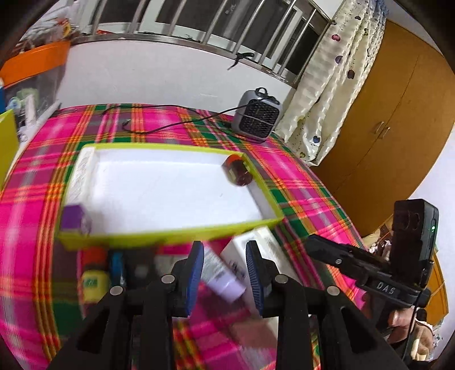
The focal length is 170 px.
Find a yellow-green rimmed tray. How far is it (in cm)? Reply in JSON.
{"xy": [171, 235], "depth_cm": 16.6}
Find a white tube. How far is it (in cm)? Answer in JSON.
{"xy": [219, 273], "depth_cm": 16.8}
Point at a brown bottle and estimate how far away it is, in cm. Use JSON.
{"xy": [238, 174], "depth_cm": 28.3}
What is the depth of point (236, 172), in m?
0.29
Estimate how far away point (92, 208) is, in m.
0.17
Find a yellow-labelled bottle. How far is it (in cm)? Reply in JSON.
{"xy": [92, 280], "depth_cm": 10.2}
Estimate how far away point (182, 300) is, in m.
0.07
